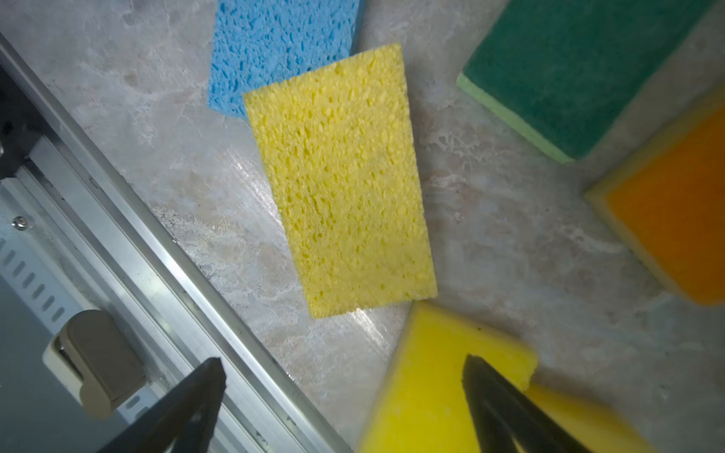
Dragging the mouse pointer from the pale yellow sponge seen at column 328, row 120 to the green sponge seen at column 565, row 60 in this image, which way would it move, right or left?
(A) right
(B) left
(A) right
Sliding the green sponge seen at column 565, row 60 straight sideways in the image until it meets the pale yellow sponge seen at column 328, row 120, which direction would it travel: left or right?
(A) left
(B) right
(A) left
